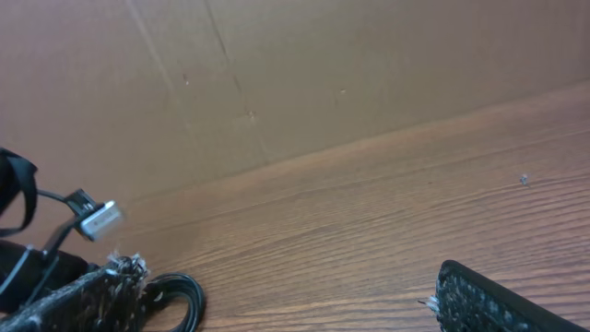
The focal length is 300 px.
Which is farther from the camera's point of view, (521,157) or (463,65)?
(463,65)

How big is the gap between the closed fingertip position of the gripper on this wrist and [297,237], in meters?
0.317

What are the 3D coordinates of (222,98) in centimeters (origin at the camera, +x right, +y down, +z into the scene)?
(-14.2, -13.5, 61.0)

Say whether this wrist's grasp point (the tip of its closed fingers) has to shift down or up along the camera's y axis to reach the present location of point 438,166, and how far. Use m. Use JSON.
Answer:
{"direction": "up", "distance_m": 0.032}

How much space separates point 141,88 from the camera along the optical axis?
618 millimetres

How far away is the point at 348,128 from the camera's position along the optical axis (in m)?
0.610

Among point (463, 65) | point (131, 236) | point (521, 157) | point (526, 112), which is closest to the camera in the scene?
point (521, 157)

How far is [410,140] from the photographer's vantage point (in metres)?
0.543

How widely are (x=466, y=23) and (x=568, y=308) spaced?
1.505 feet

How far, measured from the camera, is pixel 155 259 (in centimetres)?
47.3

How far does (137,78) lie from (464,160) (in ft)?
2.029

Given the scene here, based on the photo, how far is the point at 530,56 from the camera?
1.704ft

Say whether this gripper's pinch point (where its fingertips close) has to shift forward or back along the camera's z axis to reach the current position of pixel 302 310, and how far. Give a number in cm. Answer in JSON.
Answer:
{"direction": "forward", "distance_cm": 20.7}

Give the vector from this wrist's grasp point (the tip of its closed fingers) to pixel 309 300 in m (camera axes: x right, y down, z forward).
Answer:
(0.018, 0.106, 0.215)

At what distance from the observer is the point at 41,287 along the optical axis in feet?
0.882

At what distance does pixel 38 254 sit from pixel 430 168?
0.486 m

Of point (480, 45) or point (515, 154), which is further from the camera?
point (480, 45)

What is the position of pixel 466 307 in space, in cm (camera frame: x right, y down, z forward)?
(4.7, 3.8, 8.0)

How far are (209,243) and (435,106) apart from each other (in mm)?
480

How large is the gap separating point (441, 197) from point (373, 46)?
305 millimetres

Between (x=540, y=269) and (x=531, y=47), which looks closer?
(x=540, y=269)

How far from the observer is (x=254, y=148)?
651 mm

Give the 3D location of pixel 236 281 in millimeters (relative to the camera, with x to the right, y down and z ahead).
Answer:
(-69, 146, 370)

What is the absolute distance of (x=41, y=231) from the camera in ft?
2.540

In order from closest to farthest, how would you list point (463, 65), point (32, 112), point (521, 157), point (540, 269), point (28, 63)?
point (540, 269) → point (521, 157) → point (463, 65) → point (28, 63) → point (32, 112)

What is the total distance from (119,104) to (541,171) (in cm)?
74.2

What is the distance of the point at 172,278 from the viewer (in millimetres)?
374
